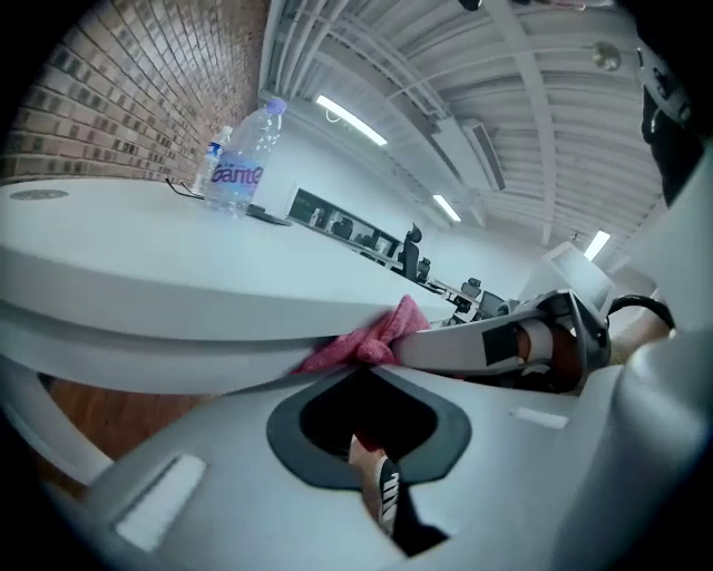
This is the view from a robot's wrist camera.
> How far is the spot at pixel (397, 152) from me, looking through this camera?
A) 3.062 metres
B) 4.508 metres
A
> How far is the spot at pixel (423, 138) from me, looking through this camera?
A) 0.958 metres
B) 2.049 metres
B
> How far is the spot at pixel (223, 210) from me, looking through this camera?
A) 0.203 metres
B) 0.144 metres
A
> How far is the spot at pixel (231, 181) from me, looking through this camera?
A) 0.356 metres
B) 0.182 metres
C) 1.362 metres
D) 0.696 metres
B
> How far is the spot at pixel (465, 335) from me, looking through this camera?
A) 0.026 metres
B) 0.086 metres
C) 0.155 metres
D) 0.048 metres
B
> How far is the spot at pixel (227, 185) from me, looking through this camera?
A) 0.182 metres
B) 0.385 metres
A
